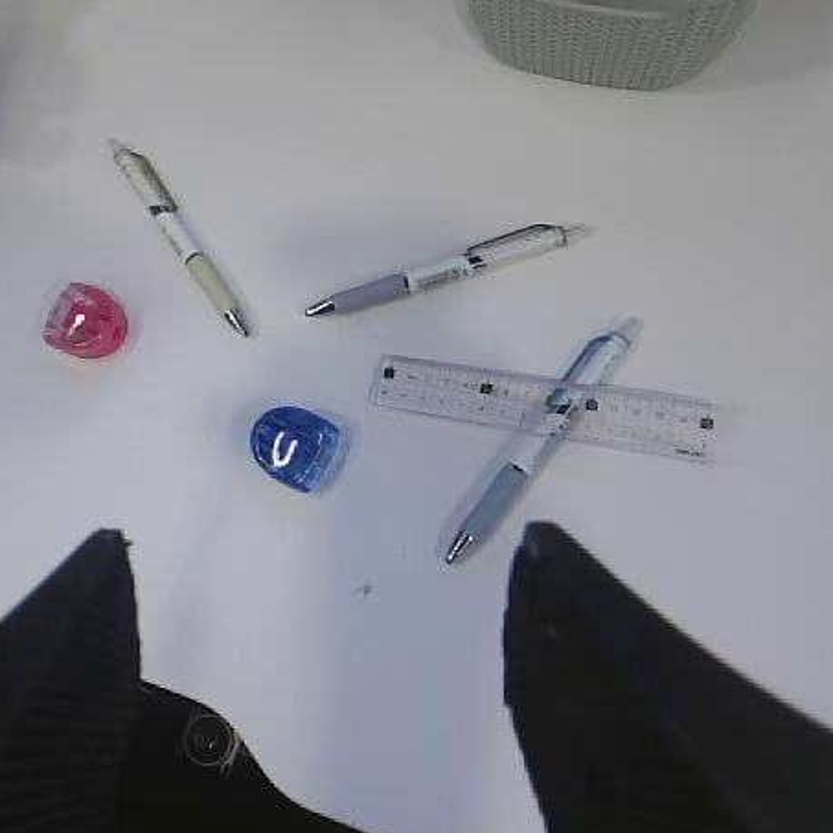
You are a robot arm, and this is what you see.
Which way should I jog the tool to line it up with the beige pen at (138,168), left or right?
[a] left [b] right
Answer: [a]
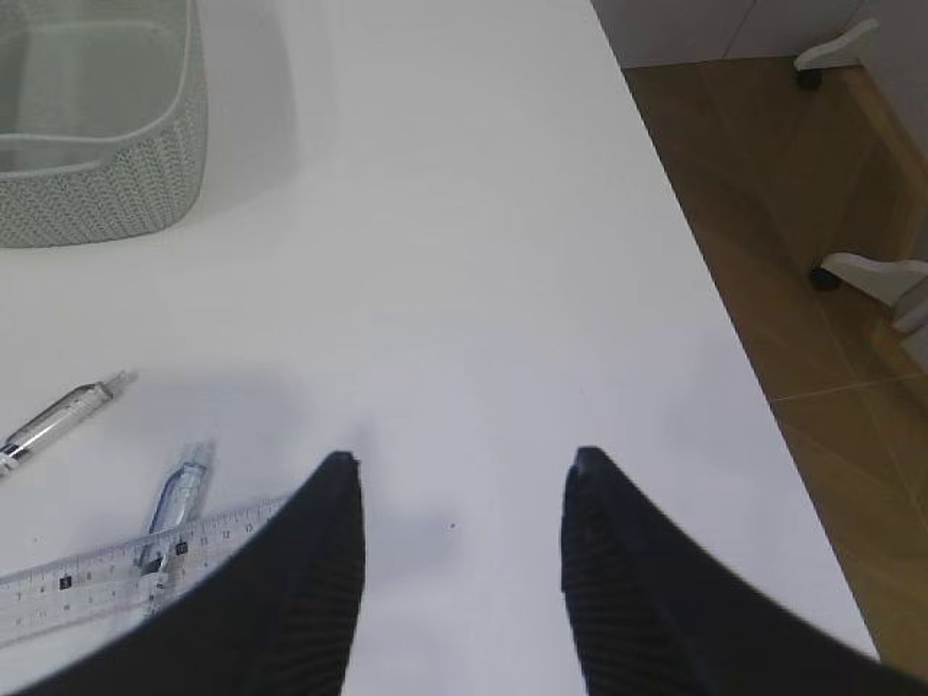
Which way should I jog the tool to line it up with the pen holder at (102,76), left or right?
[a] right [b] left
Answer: [b]
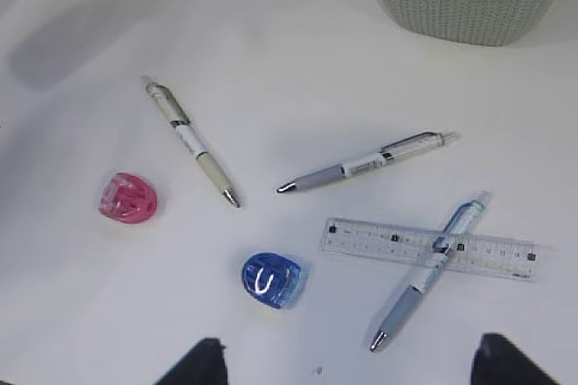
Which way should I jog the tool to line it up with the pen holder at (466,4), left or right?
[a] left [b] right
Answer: [b]
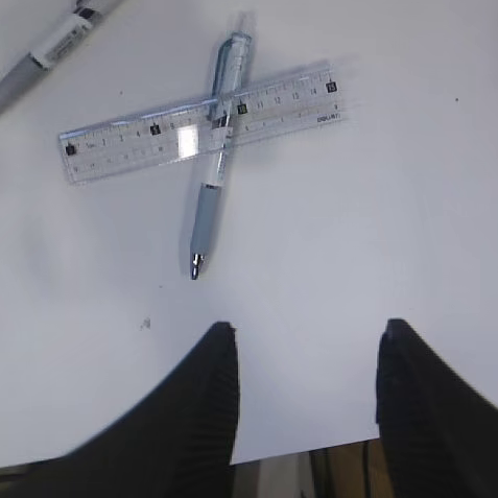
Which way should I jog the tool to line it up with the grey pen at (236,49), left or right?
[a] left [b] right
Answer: [a]
